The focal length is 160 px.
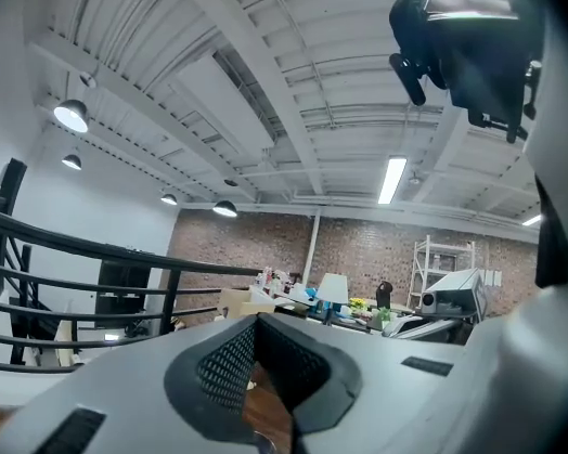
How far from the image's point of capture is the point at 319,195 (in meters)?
3.778

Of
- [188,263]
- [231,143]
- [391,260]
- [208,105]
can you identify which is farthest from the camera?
[391,260]

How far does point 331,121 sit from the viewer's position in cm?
205.6

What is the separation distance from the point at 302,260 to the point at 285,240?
0.667 metres

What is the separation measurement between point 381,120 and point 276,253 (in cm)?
330.3

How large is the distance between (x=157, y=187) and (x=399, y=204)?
718.7 cm

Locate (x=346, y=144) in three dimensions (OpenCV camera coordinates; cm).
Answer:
(101.8, -130.3, 243.5)

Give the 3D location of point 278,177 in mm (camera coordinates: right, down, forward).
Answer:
(-112, -1047, 3355)

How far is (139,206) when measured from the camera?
420.2 cm

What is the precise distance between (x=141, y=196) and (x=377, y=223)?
6.948 meters

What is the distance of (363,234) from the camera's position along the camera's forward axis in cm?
345.3

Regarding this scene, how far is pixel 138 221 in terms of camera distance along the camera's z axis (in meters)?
4.207

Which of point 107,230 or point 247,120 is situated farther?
point 107,230

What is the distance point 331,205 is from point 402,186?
1583 millimetres

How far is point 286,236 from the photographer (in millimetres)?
4031

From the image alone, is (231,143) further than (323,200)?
No

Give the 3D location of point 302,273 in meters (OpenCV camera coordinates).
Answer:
(0.430, 1.025, 3.553)

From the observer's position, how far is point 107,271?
3.280 m

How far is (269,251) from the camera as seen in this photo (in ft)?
13.282

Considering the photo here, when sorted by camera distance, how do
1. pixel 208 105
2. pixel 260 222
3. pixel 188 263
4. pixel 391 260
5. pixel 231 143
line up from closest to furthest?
pixel 188 263 → pixel 208 105 → pixel 231 143 → pixel 391 260 → pixel 260 222

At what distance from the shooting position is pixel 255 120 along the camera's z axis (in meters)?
1.795

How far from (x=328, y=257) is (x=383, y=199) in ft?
5.249

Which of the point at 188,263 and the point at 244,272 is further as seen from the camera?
the point at 244,272
